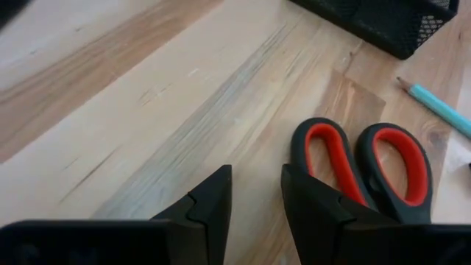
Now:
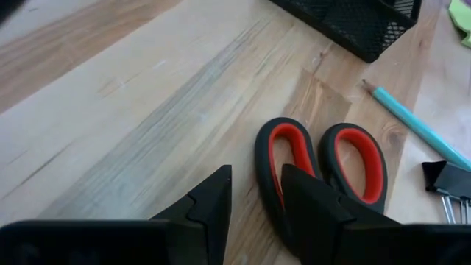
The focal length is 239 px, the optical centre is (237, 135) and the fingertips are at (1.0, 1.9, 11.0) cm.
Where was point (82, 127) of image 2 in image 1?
[124, 134]
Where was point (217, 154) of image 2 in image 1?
[251, 157]
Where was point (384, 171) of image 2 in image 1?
[428, 172]
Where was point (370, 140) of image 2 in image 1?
[411, 140]
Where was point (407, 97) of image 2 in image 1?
[448, 93]
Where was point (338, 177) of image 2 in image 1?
[377, 178]
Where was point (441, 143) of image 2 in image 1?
out of view
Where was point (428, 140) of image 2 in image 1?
out of view
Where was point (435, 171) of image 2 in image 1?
out of view
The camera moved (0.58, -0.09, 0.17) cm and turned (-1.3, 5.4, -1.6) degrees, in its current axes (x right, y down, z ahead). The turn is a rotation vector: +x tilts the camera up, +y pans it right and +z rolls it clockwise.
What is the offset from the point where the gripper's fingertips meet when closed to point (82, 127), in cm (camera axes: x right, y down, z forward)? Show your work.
In image 1: (124, 134)
Lens distortion: small, but the point shifts too little to triangulate reliably
Estimated depth ~ 10.7 cm
Right of the camera = (x - centre x) * depth / focal length = (82 - 237) * 10.7 / 239 = -6.9 cm
Down from the camera = (y - centre y) * depth / focal length = (127 - 135) * 10.7 / 239 = -0.4 cm
From the fingertips = (right, down, depth) - fingertips = (-6.9, -0.4, 10.7) - (1.0, 1.9, 11.0) = (-7.9, -2.3, -0.3) cm
If I closed now, would that point be between the fingertips? no
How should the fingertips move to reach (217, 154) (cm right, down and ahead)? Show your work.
In image 1: (251, 157)
Lens distortion: small
Corrected for the turn = (251, 157) rotated by (1.3, -5.4, 1.6) degrees = (228, 152)
Shift in x = 228 - 217 = 11 px
Pixels from centre = 228 - 237 = -9 px
Depth = (focal length * move right - pixels from centre * move ahead) / shift = (239 * 0.58 - (-9) * 0.17) / 11 = (138.62 - (-1.53)) / 11 = 140.15 / 11 = 12.7 cm
Right of the camera = (x - centre x) * depth / focal length = (217 - 237) * 12.7 / 239 = -1.1 cm
Down from the camera = (y - centre y) * depth / focal length = (154 - 135) * 12.7 / 239 = 1.0 cm
From the fingertips = (right, down, depth) - fingertips = (-1.1, 1.0, 12.7) - (1.0, 1.9, 11.0) = (-2.1, -0.9, 1.7) cm
If I closed now, would that point be between the fingertips? no
